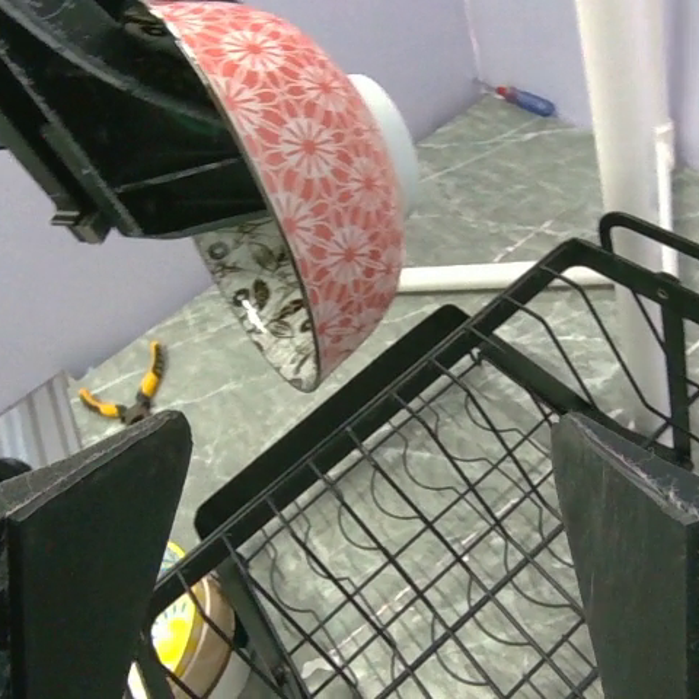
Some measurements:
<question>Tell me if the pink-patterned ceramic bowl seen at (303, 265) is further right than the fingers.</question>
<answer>no</answer>
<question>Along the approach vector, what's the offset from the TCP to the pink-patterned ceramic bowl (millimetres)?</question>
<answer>23 millimetres</answer>
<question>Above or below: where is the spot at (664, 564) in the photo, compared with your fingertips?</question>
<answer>below</answer>
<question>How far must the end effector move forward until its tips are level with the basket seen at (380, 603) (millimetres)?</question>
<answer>79 millimetres</answer>
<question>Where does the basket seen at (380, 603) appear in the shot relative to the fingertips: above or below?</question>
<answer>below</answer>
